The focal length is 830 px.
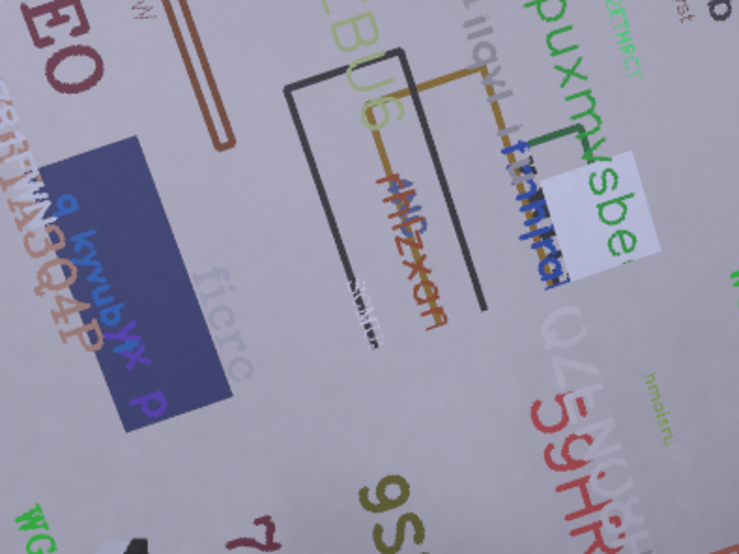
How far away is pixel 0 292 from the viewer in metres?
0.18

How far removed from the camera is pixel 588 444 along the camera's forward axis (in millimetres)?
182

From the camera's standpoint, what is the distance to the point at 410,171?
0.18 metres

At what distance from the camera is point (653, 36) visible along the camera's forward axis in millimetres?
175

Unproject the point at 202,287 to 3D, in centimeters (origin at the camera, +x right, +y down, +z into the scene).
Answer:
(-3.5, 0.2, 17.8)

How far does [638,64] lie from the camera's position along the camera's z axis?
0.18m

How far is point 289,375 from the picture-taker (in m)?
0.18

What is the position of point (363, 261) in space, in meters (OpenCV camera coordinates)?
(-0.001, -0.003, 0.178)

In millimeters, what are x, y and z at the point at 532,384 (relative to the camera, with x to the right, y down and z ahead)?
(36, 24, 181)

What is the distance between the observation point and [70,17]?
173 mm

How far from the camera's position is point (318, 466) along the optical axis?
0.596ft

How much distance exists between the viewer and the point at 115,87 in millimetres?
174
